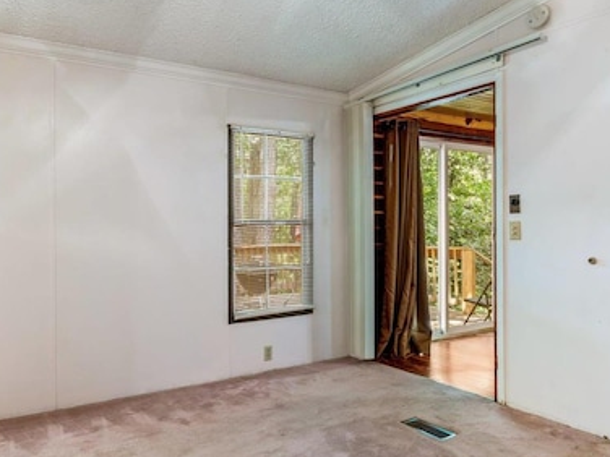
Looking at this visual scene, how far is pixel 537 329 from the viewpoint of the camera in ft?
10.5

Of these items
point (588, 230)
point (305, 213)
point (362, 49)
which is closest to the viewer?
point (588, 230)

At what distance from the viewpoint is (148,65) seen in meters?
3.38

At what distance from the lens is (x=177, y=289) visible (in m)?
3.53

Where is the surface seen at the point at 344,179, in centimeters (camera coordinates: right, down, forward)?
(36, -47, 454)

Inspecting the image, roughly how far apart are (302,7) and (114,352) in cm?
263

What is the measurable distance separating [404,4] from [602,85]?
4.02 feet

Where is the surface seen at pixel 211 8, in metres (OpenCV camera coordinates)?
(-0.57, -1.33, 2.81)

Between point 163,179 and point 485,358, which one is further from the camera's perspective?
point 485,358

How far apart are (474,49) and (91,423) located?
11.9 ft

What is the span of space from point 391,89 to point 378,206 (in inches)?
43.9

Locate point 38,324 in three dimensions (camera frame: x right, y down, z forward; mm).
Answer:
(-1764, 638, 2939)

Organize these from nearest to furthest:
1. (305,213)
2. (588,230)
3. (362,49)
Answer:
(588,230)
(362,49)
(305,213)

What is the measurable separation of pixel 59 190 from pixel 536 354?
10.9ft

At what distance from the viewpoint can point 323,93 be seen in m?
4.38

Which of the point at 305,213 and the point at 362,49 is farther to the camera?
the point at 305,213

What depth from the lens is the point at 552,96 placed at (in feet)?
10.2

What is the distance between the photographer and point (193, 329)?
3.61m

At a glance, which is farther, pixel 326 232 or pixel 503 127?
pixel 326 232

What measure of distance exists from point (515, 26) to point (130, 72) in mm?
2645

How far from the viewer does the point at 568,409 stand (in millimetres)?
3054

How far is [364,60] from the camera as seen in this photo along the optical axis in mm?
3830

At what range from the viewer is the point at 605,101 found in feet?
9.45
